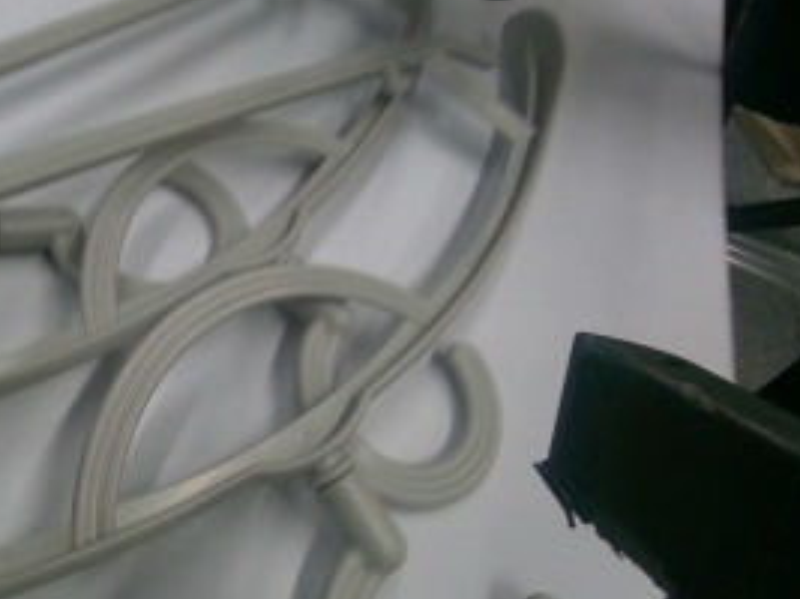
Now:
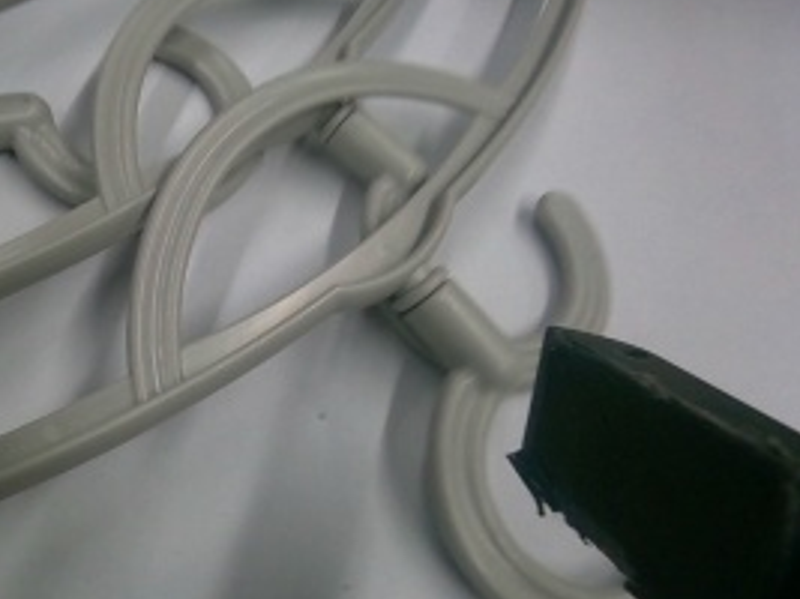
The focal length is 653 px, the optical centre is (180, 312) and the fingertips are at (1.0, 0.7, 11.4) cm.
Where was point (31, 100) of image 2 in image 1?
[68, 213]
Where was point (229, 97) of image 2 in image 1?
[217, 220]
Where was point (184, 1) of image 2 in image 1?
[177, 159]
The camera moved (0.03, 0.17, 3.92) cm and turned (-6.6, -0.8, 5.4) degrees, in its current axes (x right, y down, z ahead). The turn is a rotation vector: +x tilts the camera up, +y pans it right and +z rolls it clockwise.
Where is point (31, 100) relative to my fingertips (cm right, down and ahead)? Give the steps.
Same point in image 1: (68, 213)
Lens distortion: small
With the camera's turn undone = (68, 213) rotated by (6.6, 0.8, -5.4) degrees = (62, 146)
Disparity in y = 146 - 100 = 46 px
Pixels from centre = 146 - 312 = -166 px
Depth = (focal length × move down - pixels from centre × move ahead) / disparity = (653 × 0.17 - (-166) × 3.92) / 46 = (111.01 - (-650.72)) / 46 = 761.73 / 46 = 16.6 cm
Right of the camera = (x - centre x) × depth / focal length = (31 - 180) × 16.6 / 653 = -3.8 cm
Down from the camera = (y - centre y) × depth / focal length = (100 - 312) × 16.6 / 653 = -5.4 cm
Offset = (right, down, depth) - fingertips = (-3.8, -5.4, 16.6) - (1.0, 0.7, 11.4) = (-4.8, -6.1, 5.2) cm
Between the fingers? no
